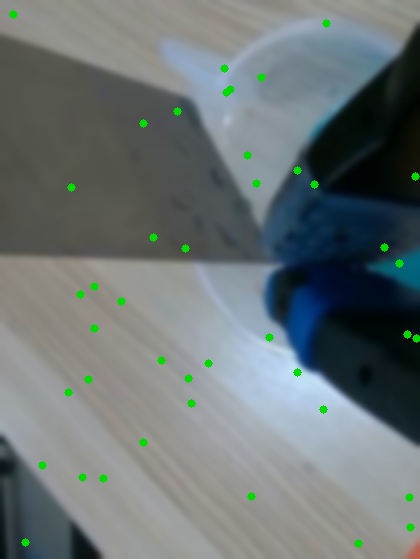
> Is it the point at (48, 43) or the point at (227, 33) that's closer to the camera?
the point at (227, 33)
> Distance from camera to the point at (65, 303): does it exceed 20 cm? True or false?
true
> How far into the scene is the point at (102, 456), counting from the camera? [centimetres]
39.6 cm
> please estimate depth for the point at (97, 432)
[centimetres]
39.7 cm
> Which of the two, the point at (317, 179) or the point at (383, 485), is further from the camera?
the point at (383, 485)
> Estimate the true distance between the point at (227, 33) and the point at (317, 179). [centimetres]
25.5 cm
